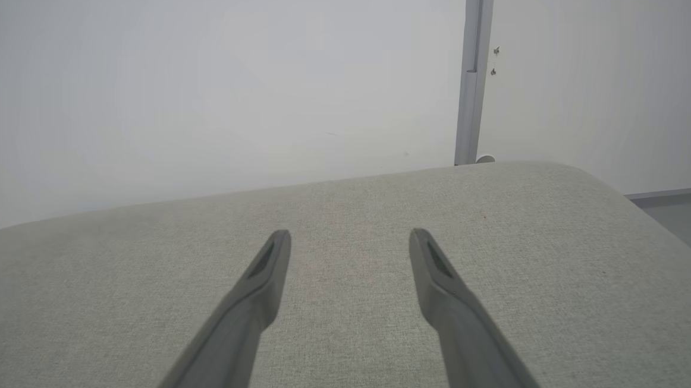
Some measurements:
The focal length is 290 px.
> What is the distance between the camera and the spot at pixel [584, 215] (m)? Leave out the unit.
0.320
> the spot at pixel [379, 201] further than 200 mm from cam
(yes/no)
Yes.
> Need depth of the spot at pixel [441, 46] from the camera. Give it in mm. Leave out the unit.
510
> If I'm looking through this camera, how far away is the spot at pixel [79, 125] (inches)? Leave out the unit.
22.3
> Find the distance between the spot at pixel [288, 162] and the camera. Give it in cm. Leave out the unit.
62.1
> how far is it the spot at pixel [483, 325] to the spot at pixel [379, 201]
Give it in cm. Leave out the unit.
31.2
